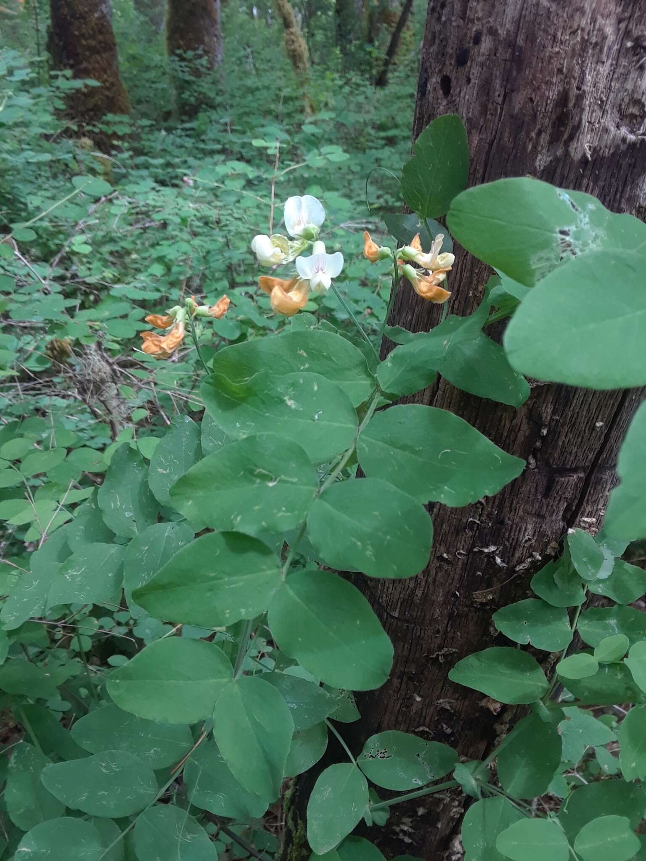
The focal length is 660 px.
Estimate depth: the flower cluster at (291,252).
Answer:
0.250 m
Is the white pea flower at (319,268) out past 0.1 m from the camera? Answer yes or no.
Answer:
yes
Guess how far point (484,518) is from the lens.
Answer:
0.262 m
